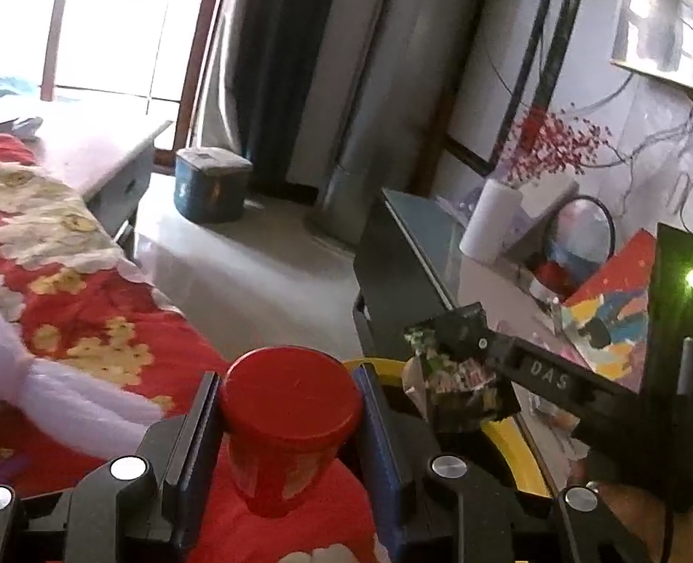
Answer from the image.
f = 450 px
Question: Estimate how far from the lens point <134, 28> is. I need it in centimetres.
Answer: That's 182.5 centimetres.

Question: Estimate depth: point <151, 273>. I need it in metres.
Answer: It's 1.349 metres away.

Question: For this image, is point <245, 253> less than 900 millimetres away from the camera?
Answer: Nope.

